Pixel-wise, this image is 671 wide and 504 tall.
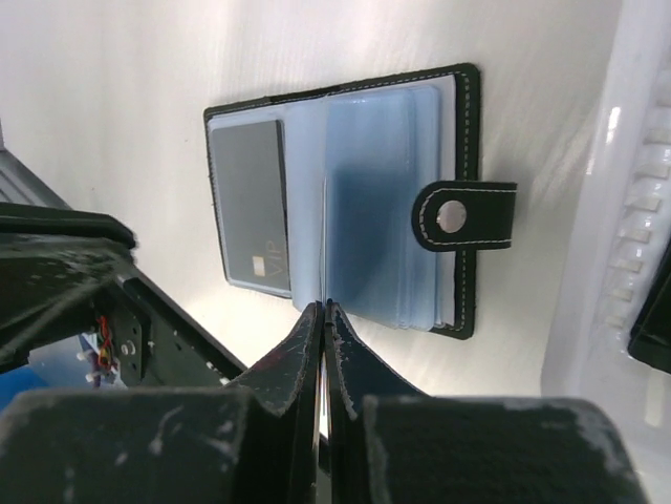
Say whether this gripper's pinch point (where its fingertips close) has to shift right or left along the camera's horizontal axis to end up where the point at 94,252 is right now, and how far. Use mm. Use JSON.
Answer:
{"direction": "left", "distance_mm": 64}

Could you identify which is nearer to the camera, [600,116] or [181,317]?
[600,116]

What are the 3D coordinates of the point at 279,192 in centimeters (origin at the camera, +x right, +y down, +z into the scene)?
(-2.8, -3.1, 20.3)

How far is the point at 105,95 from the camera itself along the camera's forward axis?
1.013ft

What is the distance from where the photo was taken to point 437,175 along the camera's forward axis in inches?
5.97

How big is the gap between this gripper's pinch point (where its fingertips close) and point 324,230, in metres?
0.050

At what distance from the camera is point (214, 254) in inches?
10.49

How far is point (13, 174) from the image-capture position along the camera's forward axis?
0.505 metres

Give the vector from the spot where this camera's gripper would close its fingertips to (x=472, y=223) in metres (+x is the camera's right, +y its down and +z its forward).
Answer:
(0.046, -0.030, -0.022)

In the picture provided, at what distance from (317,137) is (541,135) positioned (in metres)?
0.091

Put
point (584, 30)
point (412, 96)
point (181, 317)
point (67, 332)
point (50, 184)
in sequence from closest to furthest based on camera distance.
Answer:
1. point (584, 30)
2. point (412, 96)
3. point (181, 317)
4. point (67, 332)
5. point (50, 184)

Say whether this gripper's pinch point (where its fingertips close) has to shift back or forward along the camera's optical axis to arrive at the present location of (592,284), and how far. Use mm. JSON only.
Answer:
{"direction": "back", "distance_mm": 50}

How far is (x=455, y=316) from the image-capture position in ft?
0.532

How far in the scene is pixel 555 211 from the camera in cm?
13.6

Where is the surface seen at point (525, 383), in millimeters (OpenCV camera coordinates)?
(73, 49, 156)

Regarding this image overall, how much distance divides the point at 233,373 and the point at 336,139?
0.186 m

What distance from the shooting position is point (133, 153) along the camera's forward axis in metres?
0.302

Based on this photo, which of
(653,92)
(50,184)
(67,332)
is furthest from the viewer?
(50,184)

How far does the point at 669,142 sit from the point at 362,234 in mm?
105

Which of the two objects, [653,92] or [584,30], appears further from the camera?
[584,30]

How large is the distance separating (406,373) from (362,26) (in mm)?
151

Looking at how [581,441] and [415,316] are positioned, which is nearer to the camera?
[581,441]

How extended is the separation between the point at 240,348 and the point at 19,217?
7.09 inches

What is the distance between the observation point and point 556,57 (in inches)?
4.95

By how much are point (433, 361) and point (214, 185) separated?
15.5 cm

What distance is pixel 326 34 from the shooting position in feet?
0.577

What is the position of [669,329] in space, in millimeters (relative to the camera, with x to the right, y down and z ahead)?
(97, 21, 118)
